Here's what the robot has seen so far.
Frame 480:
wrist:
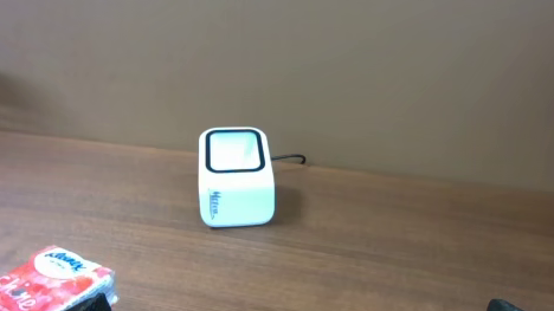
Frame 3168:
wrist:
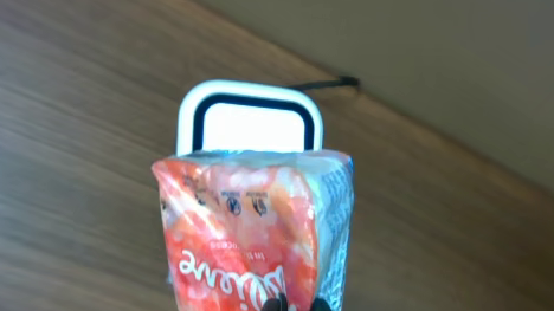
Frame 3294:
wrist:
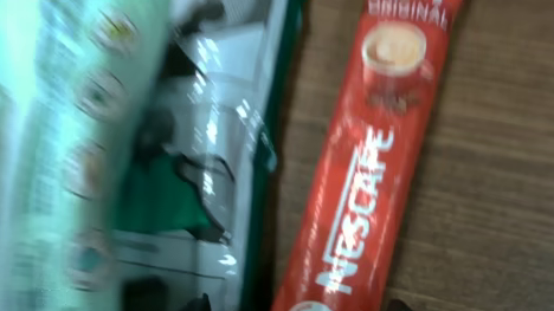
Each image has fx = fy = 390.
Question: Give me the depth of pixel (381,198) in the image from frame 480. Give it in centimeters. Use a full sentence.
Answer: Pixel (381,198) in the image from frame 480 sits 53.4cm from the camera.

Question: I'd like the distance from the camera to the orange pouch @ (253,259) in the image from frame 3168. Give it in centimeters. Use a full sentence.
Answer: The orange pouch @ (253,259) in the image from frame 3168 lies at roughly 9.7cm from the camera.

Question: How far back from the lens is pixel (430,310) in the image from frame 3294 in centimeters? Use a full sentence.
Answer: The distance from the camera to pixel (430,310) in the image from frame 3294 is 10.6cm.

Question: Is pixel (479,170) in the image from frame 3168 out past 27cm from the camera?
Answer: yes

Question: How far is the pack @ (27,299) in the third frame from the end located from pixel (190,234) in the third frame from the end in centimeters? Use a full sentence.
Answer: The distance separating the pack @ (27,299) in the third frame from the end and pixel (190,234) in the third frame from the end is roughly 25.4cm.

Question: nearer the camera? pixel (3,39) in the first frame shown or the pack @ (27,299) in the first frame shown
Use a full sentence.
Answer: Comparing pixel (3,39) in the first frame shown and the pack @ (27,299) in the first frame shown, the smaller distance from the camera belongs to the pack @ (27,299) in the first frame shown.

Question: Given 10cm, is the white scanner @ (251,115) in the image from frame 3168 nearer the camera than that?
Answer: no

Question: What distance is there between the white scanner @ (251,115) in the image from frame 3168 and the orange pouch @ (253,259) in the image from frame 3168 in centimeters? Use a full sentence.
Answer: distance from the white scanner @ (251,115) in the image from frame 3168 to the orange pouch @ (253,259) in the image from frame 3168 is roughly 14.5cm

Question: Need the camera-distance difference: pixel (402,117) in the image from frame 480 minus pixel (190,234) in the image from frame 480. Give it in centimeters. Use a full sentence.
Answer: Taking pixel (190,234) in the image from frame 480 as the reference, pixel (402,117) in the image from frame 480 is farther away by 12.2cm.

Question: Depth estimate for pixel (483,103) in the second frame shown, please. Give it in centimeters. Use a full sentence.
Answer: Pixel (483,103) in the second frame shown lies at roughly 33.8cm from the camera.

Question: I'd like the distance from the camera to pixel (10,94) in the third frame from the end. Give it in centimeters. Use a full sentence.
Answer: The depth of pixel (10,94) in the third frame from the end is 74.4cm.

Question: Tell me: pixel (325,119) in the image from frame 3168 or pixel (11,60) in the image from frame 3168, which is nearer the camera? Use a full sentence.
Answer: Of pixel (325,119) in the image from frame 3168 and pixel (11,60) in the image from frame 3168, the camera is closer to pixel (11,60) in the image from frame 3168.

